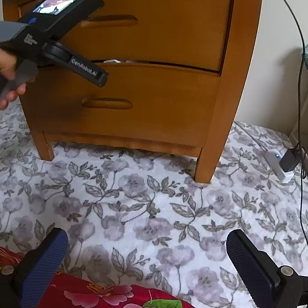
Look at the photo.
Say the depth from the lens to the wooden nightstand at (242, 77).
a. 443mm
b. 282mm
b
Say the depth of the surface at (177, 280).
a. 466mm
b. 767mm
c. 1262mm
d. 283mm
d
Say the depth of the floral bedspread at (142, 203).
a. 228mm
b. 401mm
b
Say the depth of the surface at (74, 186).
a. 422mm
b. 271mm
a
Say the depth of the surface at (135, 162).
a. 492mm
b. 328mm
a
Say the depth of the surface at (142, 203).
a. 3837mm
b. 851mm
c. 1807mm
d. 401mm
d
